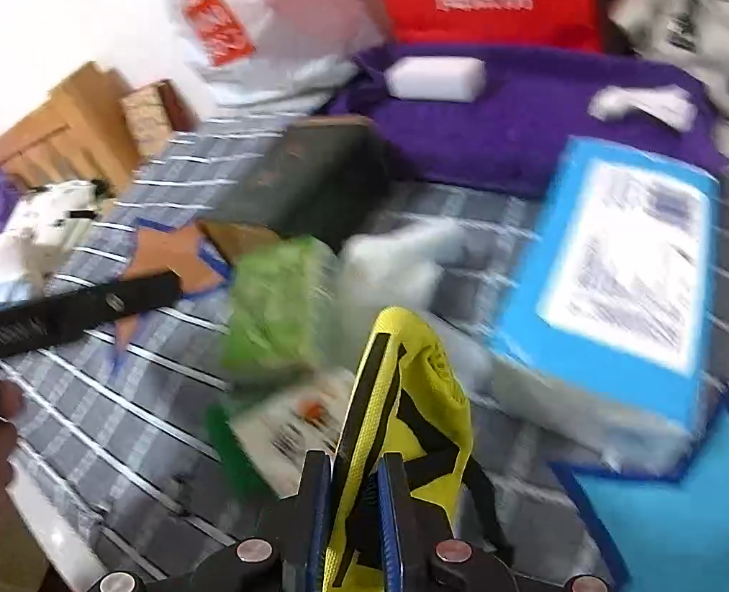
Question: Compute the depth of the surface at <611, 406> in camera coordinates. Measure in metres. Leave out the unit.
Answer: 0.142

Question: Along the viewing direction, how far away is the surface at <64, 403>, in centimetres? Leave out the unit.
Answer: 29.2

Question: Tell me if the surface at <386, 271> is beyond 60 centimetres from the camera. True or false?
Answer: false

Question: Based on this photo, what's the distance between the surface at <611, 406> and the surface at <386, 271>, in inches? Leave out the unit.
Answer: 5.4

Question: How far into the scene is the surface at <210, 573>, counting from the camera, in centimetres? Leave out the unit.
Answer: 6.1

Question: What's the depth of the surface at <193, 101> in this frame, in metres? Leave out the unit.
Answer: 0.811

